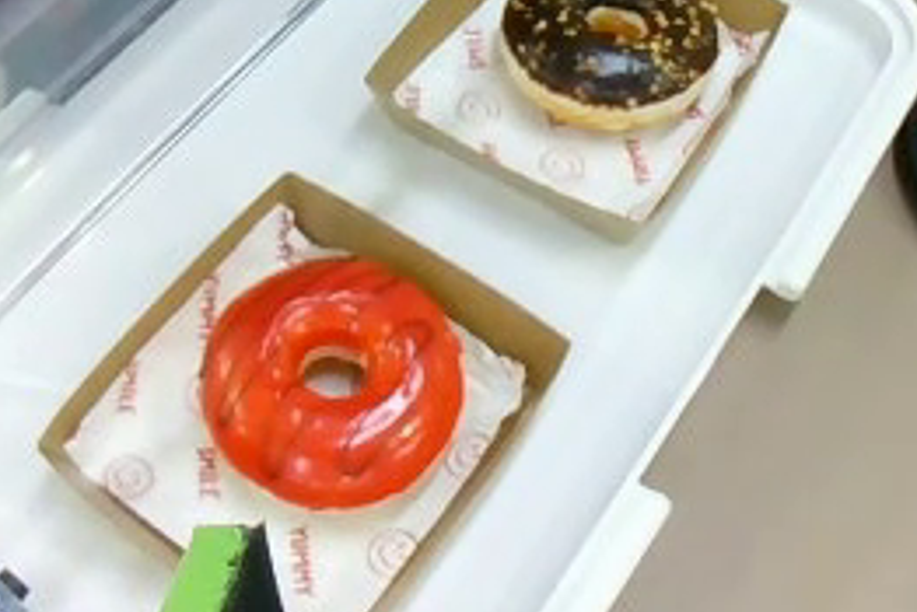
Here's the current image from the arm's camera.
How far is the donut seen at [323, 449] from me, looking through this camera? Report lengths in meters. Around 0.406 meters.
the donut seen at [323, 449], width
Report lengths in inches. Around 3.5 inches.
